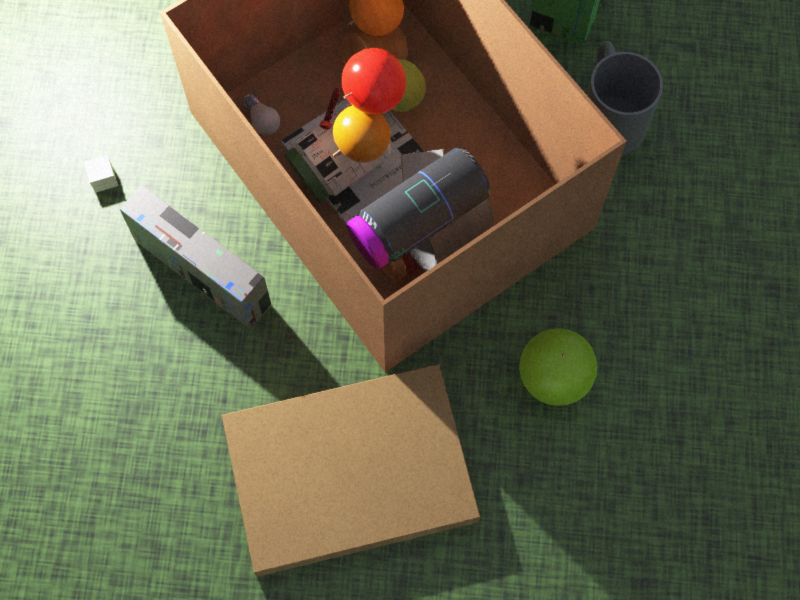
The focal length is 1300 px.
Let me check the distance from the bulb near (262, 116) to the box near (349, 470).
0.43 metres
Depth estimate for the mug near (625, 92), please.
1.55 metres
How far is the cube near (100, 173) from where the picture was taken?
1.50 metres
